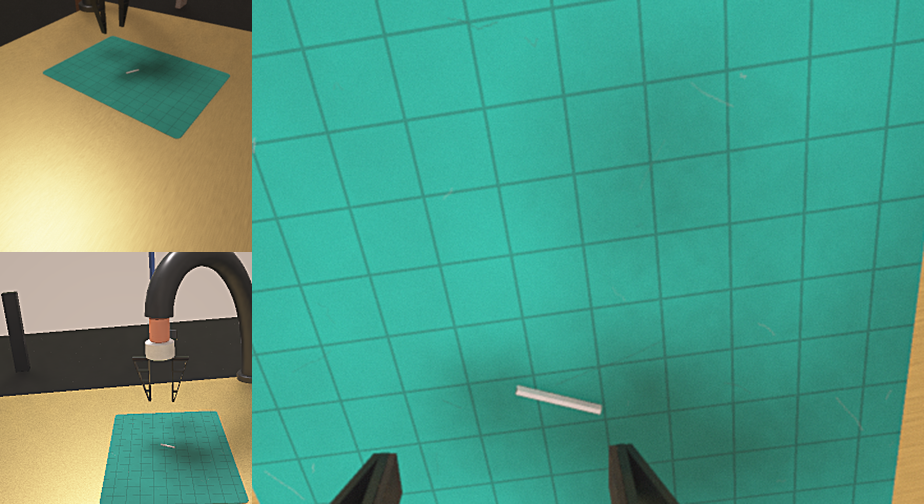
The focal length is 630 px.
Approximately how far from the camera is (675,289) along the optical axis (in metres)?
0.239

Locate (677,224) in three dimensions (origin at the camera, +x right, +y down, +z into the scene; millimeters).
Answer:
(32, -10, 229)

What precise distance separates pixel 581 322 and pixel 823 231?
0.094 m

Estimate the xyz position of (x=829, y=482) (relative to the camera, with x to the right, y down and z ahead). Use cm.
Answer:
(10.7, 10.2, 28.2)

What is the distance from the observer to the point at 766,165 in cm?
22.3

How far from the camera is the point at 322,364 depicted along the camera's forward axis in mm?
239

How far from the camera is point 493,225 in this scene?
0.732ft

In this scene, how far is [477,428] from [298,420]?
0.073 m

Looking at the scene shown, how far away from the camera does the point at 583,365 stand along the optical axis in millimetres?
249

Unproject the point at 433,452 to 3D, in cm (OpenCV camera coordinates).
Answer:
(-6.6, 8.5, 26.0)

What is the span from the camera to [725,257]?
236 millimetres

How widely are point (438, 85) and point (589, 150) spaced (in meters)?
0.054

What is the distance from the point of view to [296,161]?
0.209 metres

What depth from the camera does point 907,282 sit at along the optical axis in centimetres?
24.6

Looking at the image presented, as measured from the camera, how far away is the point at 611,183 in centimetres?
22.1
